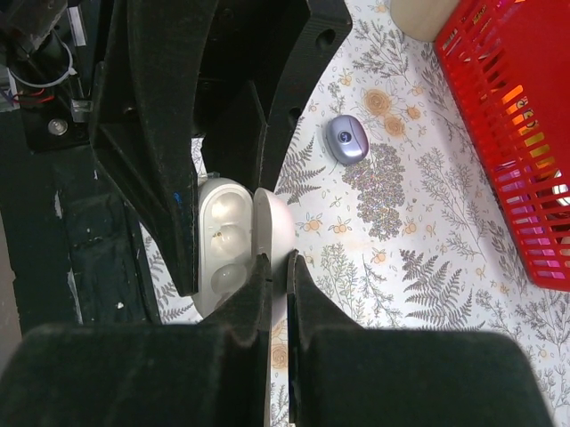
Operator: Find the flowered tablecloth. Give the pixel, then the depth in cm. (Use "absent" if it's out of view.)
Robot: <427, 267>, 44.8 centimeters
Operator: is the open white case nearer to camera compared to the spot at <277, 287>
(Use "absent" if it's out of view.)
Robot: no
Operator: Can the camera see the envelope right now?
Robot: no
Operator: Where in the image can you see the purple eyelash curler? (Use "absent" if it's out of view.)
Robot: absent
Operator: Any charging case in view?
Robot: yes
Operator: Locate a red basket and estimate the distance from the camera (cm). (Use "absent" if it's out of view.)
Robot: <525, 132>, 40.7 centimeters
